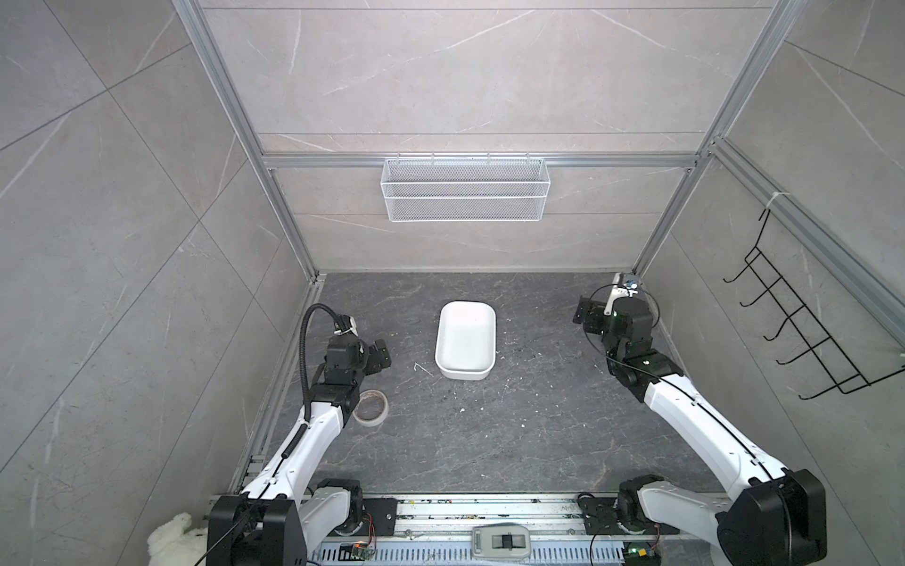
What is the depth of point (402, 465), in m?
0.821
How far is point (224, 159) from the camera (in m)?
0.820
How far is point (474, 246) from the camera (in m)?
1.182
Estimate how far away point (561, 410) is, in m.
0.910
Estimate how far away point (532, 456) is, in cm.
83.8
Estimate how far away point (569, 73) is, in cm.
79.1
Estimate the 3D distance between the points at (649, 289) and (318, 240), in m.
1.177
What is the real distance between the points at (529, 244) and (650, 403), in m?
0.715
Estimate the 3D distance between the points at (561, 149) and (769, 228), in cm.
50.9
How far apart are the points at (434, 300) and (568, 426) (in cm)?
55.3
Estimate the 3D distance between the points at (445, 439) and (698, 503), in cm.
52.5
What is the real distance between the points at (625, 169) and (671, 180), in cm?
15.4
